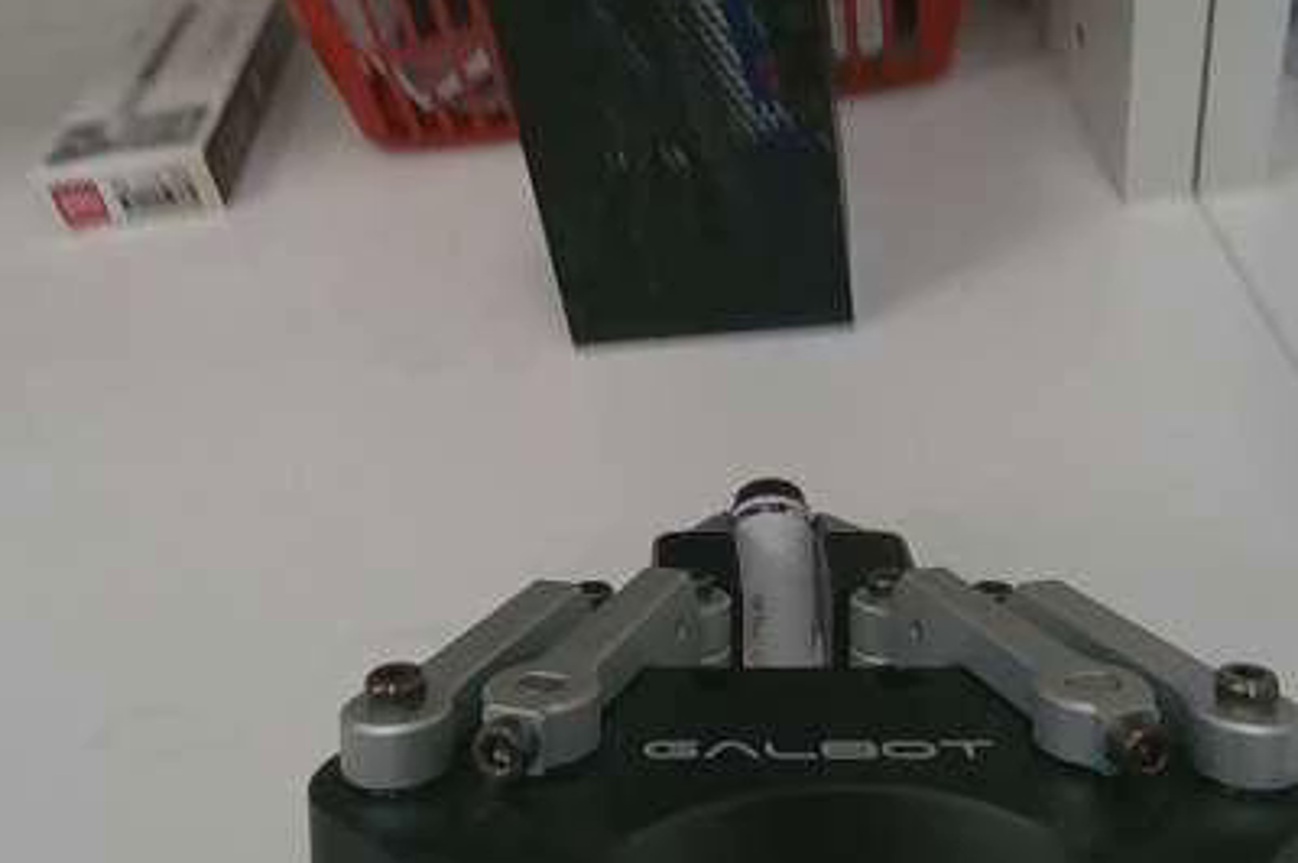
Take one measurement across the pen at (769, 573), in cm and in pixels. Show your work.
True span ≈ 1.3 cm
Edges: (738, 576), (826, 570)
Span in pixels = √((826 - 738)² + (576 - 570)²) = 88 px
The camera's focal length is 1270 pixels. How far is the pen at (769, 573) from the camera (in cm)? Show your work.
Distance = focal length × true span / span in pixels = 1270 × 1.3 / 88 = 18.8 cm
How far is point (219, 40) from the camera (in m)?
0.46
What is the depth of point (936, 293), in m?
0.32
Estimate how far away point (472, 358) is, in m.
0.32
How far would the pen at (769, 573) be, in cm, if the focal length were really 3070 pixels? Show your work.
Distance = focal length × true span / span in pixels = 3070 × 1.3 / 88 = 45.4 cm
